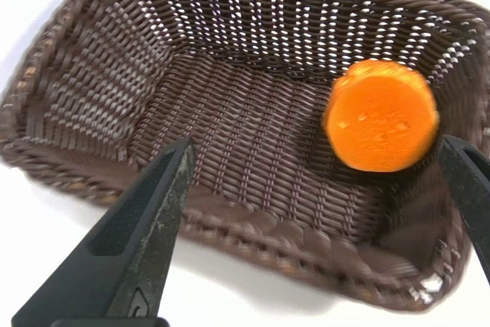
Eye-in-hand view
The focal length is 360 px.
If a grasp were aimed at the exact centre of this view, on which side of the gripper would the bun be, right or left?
right
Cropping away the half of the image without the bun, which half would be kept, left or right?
right
